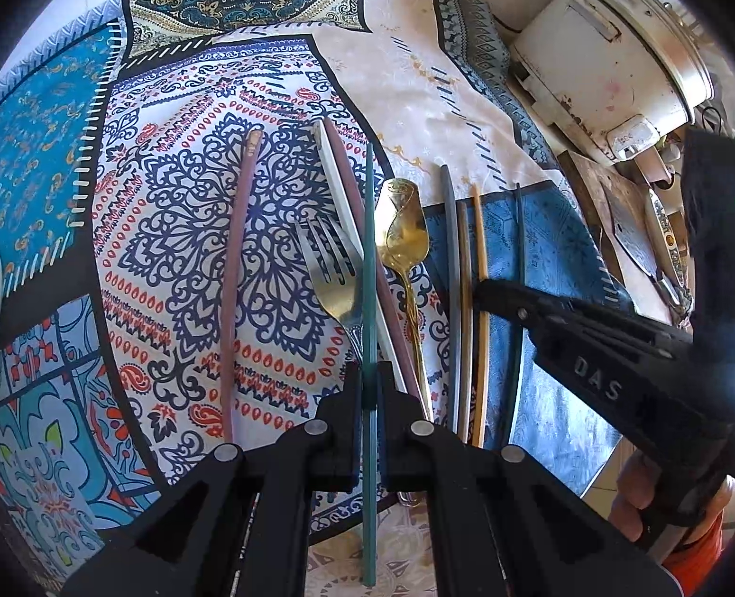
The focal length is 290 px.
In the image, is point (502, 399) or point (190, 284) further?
point (502, 399)

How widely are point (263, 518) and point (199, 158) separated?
164 mm

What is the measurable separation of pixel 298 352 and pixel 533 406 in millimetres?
159

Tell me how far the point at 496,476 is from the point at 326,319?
9.7 centimetres

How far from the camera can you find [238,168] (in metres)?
0.13

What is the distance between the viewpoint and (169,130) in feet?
0.40

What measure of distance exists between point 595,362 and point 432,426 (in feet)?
0.17

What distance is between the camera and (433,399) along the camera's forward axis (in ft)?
0.47

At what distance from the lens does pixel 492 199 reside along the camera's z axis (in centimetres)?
19.3

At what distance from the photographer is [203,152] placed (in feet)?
0.42

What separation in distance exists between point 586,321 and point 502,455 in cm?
6.6

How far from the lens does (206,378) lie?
0.11 metres

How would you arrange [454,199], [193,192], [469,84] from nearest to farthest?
[193,192]
[454,199]
[469,84]

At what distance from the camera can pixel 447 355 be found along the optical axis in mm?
152

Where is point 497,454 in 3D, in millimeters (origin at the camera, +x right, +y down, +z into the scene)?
(36, 43, 67)

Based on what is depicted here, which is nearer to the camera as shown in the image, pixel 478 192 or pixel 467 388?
pixel 467 388

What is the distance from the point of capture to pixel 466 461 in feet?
0.21

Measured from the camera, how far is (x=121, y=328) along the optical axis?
0.10m

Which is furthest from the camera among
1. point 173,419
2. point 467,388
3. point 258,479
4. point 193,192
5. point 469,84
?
point 469,84

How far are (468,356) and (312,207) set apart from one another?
11.6 centimetres

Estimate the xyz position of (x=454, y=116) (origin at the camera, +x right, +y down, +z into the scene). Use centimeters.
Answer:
(7.2, -15.2, 20.2)

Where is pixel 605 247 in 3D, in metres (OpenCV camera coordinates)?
(0.260, -0.055, 0.237)
